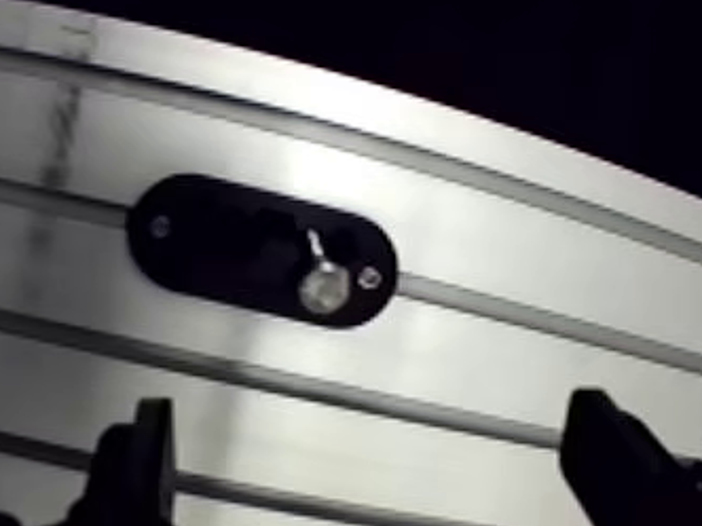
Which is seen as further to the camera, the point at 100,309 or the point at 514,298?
the point at 514,298

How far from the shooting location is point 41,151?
0.949ft

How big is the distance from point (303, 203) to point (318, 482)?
0.379 ft

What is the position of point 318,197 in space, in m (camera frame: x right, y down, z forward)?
(-0.013, -0.025, 0.315)

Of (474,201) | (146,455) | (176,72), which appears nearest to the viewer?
(146,455)

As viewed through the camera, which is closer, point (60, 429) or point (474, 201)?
point (60, 429)

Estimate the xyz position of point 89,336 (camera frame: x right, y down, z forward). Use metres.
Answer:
(-0.102, 0.029, 0.307)

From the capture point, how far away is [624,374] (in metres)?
0.357

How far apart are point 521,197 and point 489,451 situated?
11.0cm

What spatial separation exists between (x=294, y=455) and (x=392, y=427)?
0.042 meters

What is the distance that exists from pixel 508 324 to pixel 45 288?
0.622ft

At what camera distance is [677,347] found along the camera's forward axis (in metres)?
0.361

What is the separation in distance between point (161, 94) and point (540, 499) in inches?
9.47

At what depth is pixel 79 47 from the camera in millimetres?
288

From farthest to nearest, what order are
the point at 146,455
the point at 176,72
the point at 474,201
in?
the point at 474,201 > the point at 176,72 > the point at 146,455

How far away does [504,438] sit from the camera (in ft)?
1.150

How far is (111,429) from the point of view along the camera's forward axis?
154mm

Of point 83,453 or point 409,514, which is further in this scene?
point 409,514

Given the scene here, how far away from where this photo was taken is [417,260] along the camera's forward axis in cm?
32.7

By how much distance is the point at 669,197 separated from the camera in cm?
35.1

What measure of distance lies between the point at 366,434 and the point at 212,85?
0.503ft

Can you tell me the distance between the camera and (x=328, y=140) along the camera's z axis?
0.319m

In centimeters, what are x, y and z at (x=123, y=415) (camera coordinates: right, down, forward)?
(-8.9, 6.0, 30.8)
